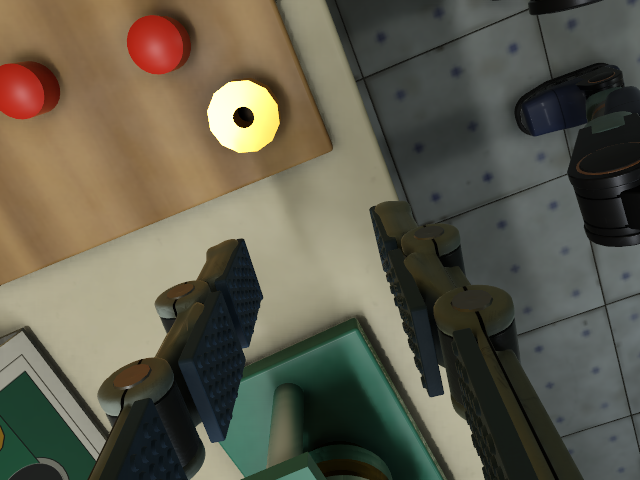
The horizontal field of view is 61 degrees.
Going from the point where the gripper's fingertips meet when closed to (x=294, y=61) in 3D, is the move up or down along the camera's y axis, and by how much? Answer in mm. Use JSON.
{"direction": "up", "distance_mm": 89}

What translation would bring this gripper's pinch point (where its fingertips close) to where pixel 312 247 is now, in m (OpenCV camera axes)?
(-0.002, -0.009, 0.100)

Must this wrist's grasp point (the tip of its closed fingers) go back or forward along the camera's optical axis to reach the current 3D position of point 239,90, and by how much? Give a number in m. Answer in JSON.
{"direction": "forward", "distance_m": 0.048}

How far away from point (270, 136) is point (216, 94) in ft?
0.090

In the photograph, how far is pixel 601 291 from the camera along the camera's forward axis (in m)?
1.186

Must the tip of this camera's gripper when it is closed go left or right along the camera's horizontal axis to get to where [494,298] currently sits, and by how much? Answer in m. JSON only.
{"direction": "right", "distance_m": 0.037}

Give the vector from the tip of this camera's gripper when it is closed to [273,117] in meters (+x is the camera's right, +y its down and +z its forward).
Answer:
(-0.017, -0.063, 0.053)

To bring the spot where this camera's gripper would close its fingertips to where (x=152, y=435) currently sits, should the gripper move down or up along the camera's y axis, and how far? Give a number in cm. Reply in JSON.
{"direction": "down", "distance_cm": 2.6}

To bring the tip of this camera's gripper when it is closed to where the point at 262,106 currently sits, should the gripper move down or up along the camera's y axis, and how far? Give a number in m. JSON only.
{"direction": "up", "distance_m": 0.067}

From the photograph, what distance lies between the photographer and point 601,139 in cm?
67.9

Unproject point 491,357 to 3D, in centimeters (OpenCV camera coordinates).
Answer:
(3.0, 2.0, 9.4)

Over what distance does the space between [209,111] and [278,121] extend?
0.094ft

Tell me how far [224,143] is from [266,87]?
0.095ft

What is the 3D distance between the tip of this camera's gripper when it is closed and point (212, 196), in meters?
0.100

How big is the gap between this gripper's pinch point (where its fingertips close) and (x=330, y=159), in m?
0.098

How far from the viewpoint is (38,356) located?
28.4 centimetres

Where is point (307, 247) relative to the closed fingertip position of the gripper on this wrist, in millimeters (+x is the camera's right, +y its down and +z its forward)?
(-4, -9, 100)

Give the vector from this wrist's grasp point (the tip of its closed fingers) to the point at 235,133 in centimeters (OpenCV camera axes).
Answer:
(-3.4, -5.7, 5.5)

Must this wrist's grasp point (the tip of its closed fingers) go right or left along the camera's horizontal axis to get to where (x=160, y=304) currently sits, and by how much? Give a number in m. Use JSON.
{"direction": "left", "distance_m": 0.042}

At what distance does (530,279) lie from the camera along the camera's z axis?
1.172m
